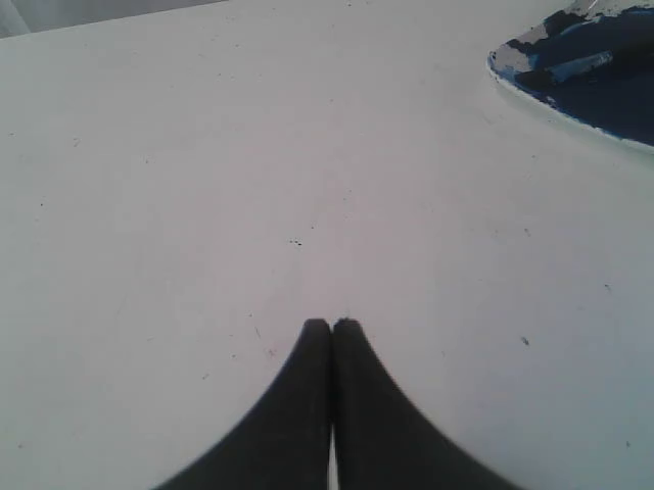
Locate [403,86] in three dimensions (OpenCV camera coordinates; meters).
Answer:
(0.072, -0.125, 0.464)

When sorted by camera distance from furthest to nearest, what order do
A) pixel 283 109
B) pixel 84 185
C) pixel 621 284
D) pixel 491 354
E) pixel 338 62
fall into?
1. pixel 338 62
2. pixel 283 109
3. pixel 84 185
4. pixel 621 284
5. pixel 491 354

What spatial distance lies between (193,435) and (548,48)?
0.41 m

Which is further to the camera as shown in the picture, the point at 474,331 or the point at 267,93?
the point at 267,93

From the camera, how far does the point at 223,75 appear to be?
0.53 meters

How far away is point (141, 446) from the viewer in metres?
0.24

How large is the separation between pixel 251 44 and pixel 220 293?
1.207 ft

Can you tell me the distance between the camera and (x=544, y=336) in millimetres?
258

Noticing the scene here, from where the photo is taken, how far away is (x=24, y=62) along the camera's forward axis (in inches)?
25.20

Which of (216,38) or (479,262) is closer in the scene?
(479,262)

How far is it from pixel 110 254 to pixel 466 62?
355mm

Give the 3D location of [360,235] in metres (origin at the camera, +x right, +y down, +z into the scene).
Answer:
(0.023, 0.008, 0.326)

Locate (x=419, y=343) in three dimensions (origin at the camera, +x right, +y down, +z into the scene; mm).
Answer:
(49, 63, 264)

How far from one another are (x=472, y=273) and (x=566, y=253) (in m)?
0.06

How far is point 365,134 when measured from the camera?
414 millimetres

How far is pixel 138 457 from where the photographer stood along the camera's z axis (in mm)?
241

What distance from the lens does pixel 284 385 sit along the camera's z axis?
0.09 metres

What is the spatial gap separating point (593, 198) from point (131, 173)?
0.34 m

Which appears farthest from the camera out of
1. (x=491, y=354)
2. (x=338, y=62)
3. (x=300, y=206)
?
(x=338, y=62)

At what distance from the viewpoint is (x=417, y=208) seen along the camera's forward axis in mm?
338

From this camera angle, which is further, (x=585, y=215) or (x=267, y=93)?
(x=267, y=93)

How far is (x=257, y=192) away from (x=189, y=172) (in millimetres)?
70

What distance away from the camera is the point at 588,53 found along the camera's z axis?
429 mm
